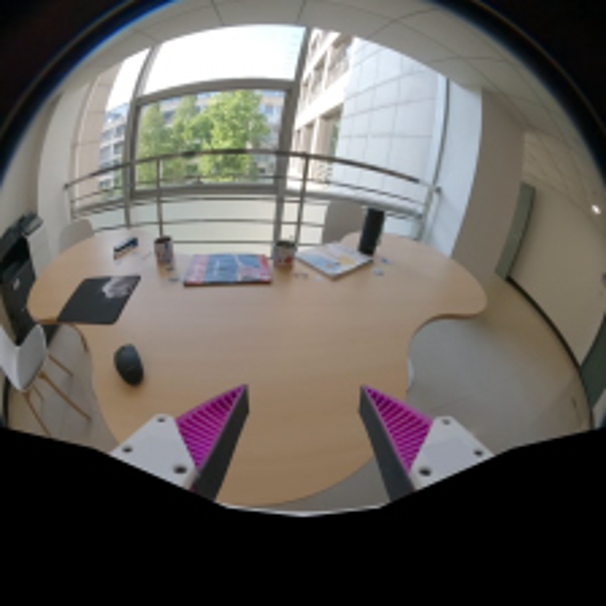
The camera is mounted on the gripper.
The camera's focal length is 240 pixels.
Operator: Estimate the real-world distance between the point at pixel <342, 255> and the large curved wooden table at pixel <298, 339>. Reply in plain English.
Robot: Somewhere around 51.4 centimetres.
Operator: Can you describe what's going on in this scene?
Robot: A gripper is held over a curvy wooden table in a bright room, with a computer mouse, a dark mat, a couple of cups, and some printed items on it. Behind the table, a large window with metal railings looks out onto green trees and buildings. White chairs stand around the table.
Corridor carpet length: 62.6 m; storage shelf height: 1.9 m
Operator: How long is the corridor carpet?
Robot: 62.6 m
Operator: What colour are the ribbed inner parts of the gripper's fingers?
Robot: Bright magenta
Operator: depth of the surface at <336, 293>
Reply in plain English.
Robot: Somewhere near 71.4 centimetres.
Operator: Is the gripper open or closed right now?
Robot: The gripper is open.
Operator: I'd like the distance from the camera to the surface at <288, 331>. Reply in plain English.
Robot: The depth is 55.1 centimetres.
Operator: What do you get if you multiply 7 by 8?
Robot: Seven times eight is 56.
